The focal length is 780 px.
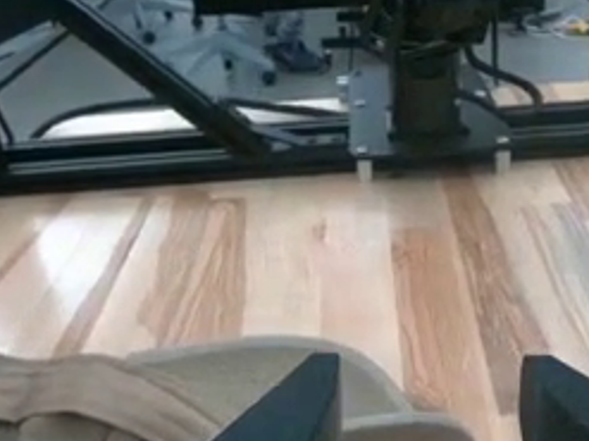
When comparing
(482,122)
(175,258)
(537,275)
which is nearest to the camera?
(537,275)

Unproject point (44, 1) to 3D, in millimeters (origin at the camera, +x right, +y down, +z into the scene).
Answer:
(-181, -159, 582)

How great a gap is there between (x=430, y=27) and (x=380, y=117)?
0.310 ft

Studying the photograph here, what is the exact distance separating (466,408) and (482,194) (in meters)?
0.230

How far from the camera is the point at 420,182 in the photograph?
23.12 inches

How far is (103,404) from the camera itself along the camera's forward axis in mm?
320

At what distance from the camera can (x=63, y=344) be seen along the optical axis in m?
0.450

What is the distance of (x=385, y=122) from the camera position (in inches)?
24.43

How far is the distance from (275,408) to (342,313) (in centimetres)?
36.3

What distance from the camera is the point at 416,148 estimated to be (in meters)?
0.590

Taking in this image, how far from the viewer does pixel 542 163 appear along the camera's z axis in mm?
594

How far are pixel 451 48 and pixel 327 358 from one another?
50.8 centimetres

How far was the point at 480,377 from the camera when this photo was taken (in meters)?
0.381

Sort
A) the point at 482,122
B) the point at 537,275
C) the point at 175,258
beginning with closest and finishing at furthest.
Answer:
the point at 537,275 → the point at 175,258 → the point at 482,122

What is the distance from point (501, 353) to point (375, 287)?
0.320ft

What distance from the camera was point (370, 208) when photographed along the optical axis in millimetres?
556

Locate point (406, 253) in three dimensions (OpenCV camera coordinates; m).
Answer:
(0.073, 0.022, 0.496)

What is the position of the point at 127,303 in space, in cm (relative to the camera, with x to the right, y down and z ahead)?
(-10.0, 5.1, 47.9)

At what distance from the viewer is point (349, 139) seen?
2.018 feet

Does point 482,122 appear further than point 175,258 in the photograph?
Yes

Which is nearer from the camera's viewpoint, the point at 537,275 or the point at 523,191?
the point at 537,275

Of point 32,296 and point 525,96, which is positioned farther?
point 525,96

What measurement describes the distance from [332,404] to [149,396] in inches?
9.72
